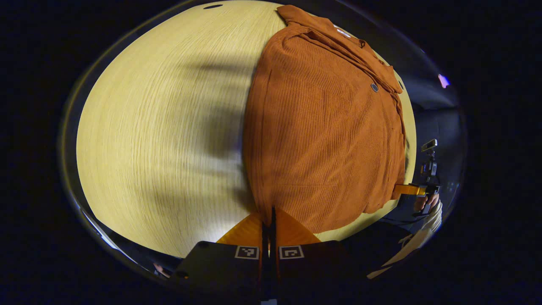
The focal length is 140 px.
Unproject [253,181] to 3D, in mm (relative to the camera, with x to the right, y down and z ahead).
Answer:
(-14, 27, 115)

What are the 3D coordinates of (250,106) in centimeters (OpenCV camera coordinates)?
(-1.7, -4.9, 11.3)

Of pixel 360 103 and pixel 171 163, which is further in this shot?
pixel 360 103

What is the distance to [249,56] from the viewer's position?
0.11 meters

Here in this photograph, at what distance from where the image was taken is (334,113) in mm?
142

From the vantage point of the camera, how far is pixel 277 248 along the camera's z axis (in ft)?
0.21

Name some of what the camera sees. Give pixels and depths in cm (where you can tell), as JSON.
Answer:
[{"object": "cream knit sleeve", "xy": [434, 212]}, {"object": "rust-orange ribbed cardigan", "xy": [322, 140], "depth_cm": 13.6}, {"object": "dark button", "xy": [374, 87], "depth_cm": 17.8}]

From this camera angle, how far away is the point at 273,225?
0.10 m

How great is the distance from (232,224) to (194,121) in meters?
0.12

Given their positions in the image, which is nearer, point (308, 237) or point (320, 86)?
point (308, 237)

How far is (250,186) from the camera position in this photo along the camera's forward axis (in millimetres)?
120

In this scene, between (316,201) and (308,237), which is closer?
(308,237)

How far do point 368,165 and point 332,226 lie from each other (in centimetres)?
11.8

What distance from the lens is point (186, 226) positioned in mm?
103

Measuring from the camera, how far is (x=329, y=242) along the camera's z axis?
61 mm

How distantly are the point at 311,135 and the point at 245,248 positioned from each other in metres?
0.12

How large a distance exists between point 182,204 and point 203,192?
29mm

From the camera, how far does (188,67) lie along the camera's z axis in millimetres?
91
